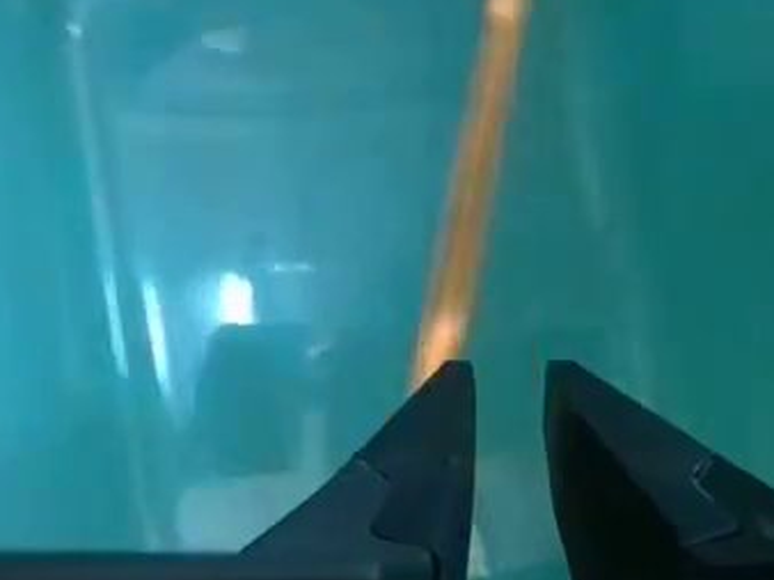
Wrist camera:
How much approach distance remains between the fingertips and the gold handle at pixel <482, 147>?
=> 8 centimeters ahead.
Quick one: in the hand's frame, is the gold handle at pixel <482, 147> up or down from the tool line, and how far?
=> Move 2 centimeters up.
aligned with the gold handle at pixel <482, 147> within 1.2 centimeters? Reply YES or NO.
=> NO
